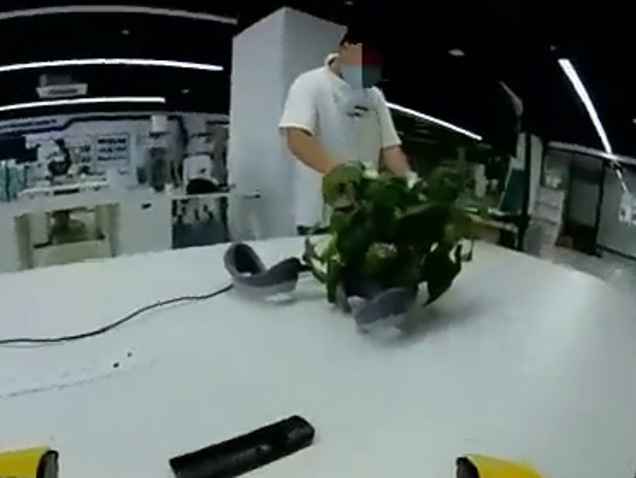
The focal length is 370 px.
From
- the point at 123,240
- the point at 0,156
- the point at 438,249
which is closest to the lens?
the point at 438,249

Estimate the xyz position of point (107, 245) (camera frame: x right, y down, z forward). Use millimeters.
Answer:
(-1701, 27, 2611)

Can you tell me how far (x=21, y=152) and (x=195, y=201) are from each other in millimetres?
2861

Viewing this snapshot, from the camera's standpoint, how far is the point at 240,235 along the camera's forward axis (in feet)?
10.578

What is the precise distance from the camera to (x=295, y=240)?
125.3 cm

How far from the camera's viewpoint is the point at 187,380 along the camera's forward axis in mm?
419

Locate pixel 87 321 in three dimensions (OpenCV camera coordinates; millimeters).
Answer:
(-402, 140, 531)

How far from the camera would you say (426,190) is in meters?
0.708

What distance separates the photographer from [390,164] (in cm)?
156.3

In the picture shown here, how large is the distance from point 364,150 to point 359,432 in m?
1.283

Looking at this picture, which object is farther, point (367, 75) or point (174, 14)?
point (174, 14)

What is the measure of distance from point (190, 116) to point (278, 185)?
2.758m

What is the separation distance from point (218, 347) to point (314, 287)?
1.099 ft

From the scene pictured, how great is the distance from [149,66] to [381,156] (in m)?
4.363

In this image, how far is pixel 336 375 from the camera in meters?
0.472

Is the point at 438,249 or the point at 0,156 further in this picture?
the point at 0,156

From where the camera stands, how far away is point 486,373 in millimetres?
491

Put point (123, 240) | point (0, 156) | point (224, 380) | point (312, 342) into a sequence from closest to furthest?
1. point (224, 380)
2. point (312, 342)
3. point (123, 240)
4. point (0, 156)

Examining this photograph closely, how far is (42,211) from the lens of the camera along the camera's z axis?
198.7cm

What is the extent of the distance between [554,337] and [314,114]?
1.160m

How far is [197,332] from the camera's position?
0.550 meters

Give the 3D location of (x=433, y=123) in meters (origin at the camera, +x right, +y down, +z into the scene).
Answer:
(1.616, -1.591, 4.666)

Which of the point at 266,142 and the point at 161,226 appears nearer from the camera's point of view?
the point at 161,226
